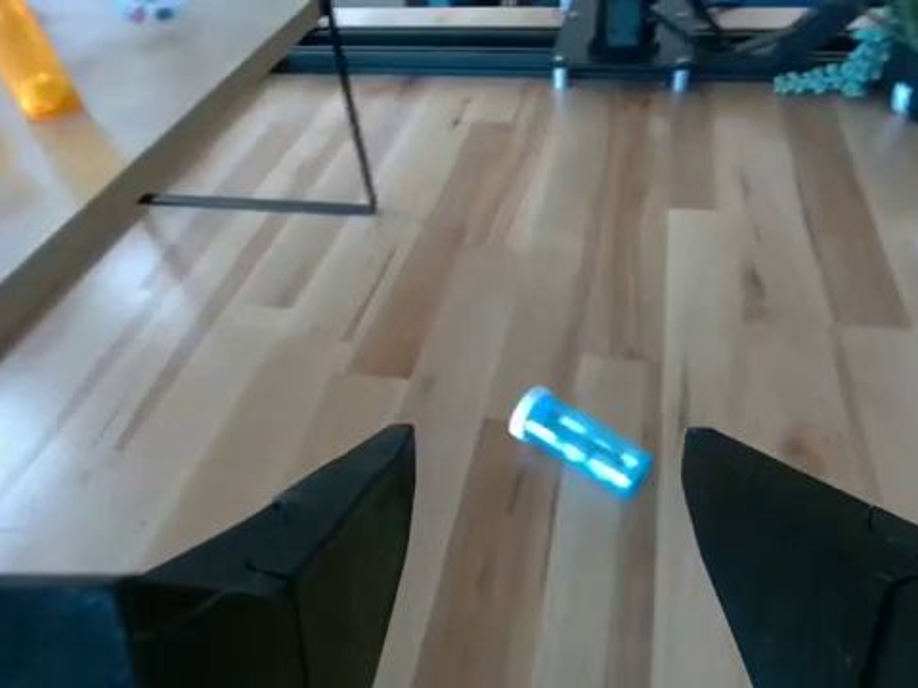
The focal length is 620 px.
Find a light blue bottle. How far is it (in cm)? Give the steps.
Location: (549, 423)
Edges: (519, 405), (638, 481)
Apparent size = sqrt((638 - 519)^2 + (481 - 405)^2) = 141 px
Physical size ≈ 6.3 cm
Depth = focal length * physical size / apparent size = 620 * 6.3 / 141 = 27.7 cm
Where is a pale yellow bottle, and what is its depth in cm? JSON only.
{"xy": [44, 77], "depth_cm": 24.9}
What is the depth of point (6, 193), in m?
0.21
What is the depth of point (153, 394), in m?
0.34
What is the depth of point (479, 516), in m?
0.28
